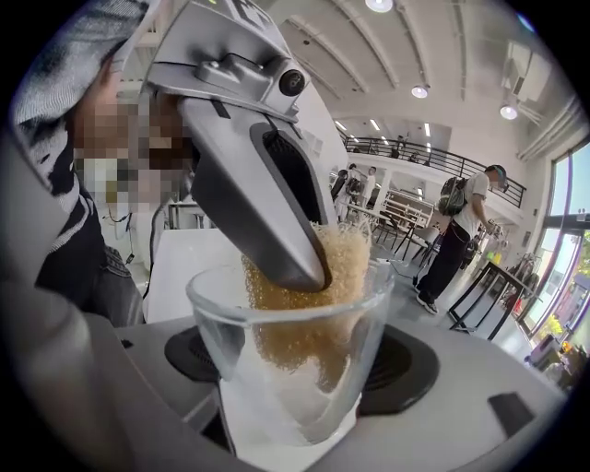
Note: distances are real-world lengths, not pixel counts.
distance from the spot at (x=319, y=147) to the spot at (x=403, y=306)? Use a full sentence.
The 3D distance between the spot at (x=319, y=147) and the spot at (x=403, y=306) comes to 11 feet.

Estimate how far the spot at (x=395, y=290) lies from the spot at (x=415, y=292) in the physical scene. Use a full sentence.
distance from the spot at (x=415, y=292) to the spot at (x=395, y=290) is roughly 1 foot

quick check: the spot at (x=415, y=292) or the spot at (x=403, y=306) closer to cam? Use a full sentence.
Comparing the spot at (x=415, y=292) with the spot at (x=403, y=306), the nearer to the camera is the spot at (x=403, y=306).

Distance of the spot at (x=395, y=290) from the lens? Use a full sentence.
The distance from the camera to the spot at (x=395, y=290) is 4 feet.

